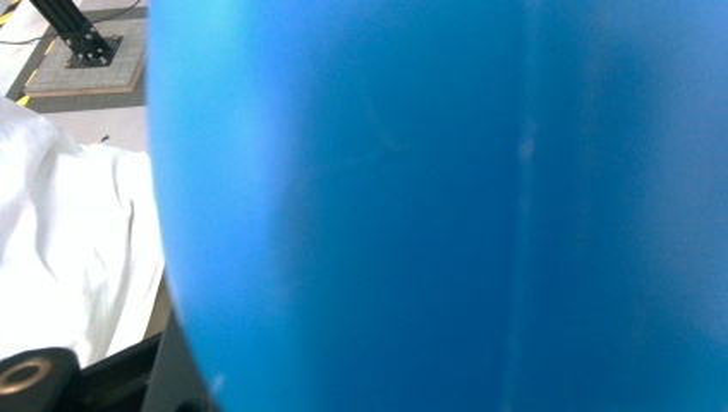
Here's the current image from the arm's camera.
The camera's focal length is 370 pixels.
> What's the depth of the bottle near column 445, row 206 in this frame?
Approx. 4.7 cm
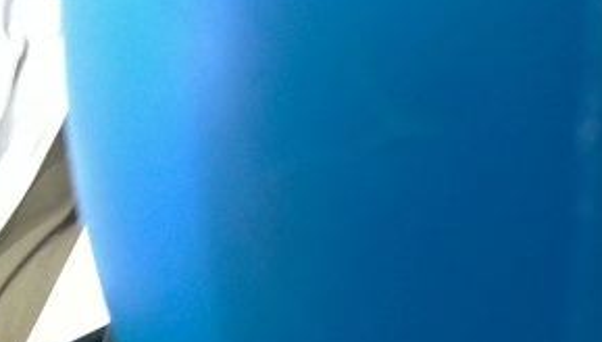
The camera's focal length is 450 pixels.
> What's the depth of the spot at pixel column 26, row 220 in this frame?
Approx. 34.1 cm
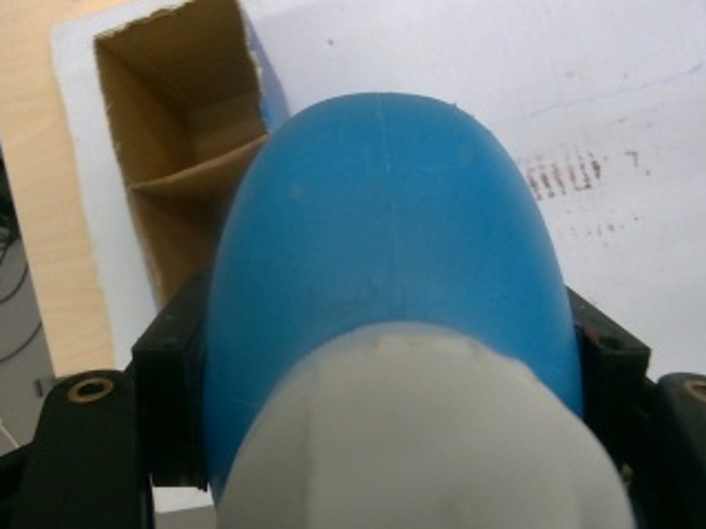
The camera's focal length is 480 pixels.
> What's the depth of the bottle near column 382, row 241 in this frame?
Approx. 7.4 cm
